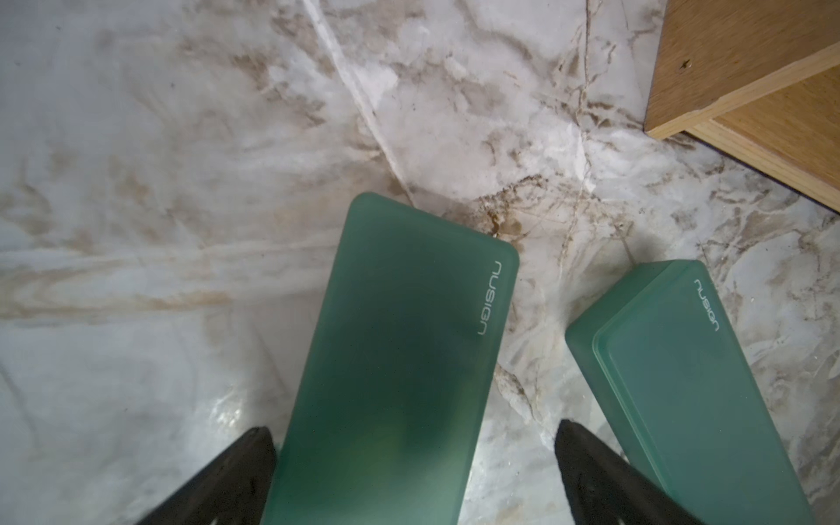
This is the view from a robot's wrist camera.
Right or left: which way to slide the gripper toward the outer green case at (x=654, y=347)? Compared with the jaws, the outer green case at (x=654, y=347) is off to the right.
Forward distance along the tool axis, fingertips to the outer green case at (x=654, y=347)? In the gripper's forward direction, the gap from the tips to the outer green case at (x=654, y=347) measures 4.3 centimetres.
